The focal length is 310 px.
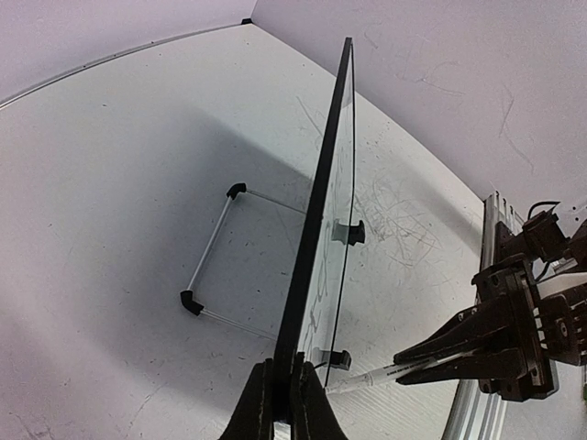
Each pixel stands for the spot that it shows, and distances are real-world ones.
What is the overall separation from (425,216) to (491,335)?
35.9 cm

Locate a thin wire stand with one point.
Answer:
(211, 245)

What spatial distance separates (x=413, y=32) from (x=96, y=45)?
60.7 cm

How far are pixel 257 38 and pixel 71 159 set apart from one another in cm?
51.6

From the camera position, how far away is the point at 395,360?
0.576 feet

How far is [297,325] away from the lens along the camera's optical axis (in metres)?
0.09

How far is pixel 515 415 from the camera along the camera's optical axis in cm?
32.8

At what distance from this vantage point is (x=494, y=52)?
0.47 m

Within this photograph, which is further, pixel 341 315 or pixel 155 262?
pixel 341 315

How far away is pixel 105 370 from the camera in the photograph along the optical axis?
20.9cm

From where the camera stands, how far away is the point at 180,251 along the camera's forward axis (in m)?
0.30

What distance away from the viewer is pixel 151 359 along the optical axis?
231mm

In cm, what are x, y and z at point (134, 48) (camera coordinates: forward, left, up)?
(47.3, 27.8, 30.6)

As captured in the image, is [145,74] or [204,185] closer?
[204,185]

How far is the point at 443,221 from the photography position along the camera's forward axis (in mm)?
507

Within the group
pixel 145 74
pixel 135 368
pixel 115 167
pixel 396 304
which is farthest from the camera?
pixel 145 74

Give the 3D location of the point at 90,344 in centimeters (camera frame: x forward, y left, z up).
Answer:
(21.5, 16.6, -11.1)

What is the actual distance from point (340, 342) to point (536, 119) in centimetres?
60.4
